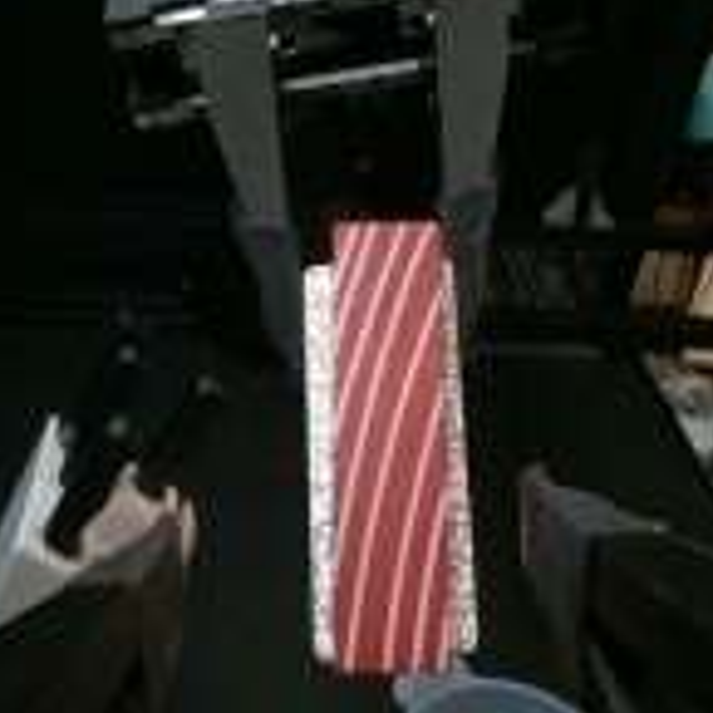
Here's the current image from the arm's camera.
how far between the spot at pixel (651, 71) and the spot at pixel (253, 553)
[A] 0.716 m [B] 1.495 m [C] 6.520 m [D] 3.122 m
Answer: A
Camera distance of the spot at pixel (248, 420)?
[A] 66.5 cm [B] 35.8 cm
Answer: A
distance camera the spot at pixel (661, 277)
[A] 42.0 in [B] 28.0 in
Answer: A
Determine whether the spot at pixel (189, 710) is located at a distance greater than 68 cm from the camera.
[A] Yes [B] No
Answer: B
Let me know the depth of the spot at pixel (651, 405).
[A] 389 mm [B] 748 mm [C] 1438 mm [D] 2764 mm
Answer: B
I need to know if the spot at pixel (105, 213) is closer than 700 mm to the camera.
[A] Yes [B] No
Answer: B
